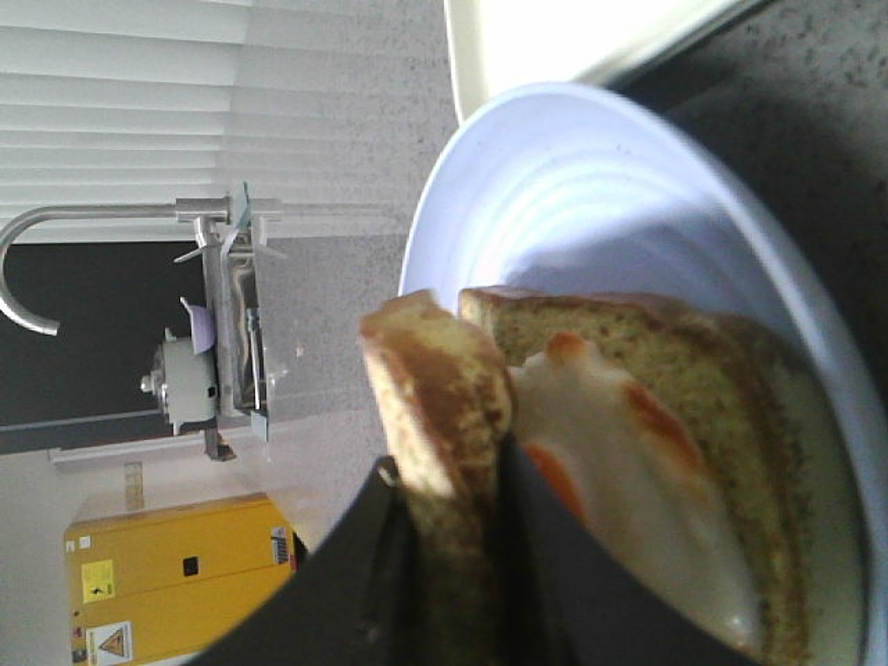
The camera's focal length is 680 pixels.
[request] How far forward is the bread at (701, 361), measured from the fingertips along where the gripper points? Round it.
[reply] approximately 0.02 metres
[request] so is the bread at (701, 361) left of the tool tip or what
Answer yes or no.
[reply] no
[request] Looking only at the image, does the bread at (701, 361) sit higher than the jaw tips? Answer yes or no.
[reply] yes
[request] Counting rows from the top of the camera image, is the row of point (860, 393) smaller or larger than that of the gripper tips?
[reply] smaller
